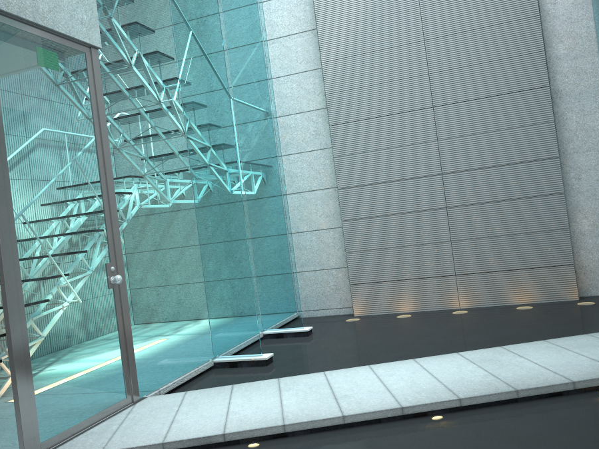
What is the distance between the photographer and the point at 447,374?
3.13 metres

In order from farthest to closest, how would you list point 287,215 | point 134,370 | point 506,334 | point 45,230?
point 287,215
point 506,334
point 134,370
point 45,230

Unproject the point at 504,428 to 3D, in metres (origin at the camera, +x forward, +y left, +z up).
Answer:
(2.45, -0.84, -0.84)

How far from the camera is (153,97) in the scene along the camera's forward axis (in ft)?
12.9

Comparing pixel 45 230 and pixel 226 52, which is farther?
pixel 226 52

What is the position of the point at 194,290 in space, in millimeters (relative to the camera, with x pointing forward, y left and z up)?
(4148, 734, -462)

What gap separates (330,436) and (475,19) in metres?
4.08

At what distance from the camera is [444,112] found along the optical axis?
212 inches

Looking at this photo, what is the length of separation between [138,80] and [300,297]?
3.02 meters

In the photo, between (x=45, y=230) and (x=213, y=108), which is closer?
(x=45, y=230)

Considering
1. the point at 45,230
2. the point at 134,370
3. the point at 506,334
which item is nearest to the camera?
the point at 45,230

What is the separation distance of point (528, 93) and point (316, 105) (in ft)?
6.54

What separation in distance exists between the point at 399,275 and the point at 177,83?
2.69 metres

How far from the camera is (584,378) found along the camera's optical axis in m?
2.77

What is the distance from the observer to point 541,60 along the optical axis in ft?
16.7

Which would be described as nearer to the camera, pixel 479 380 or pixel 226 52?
pixel 479 380

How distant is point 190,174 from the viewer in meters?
4.28

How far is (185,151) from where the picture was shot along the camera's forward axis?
4.26 m

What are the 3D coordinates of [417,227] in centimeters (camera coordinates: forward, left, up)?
(548, -109, -2)

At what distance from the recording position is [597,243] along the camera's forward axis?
17.0 ft

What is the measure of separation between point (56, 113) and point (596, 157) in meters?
4.40

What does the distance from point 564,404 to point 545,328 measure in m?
1.65

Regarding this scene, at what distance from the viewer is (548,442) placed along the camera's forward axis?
2259 millimetres
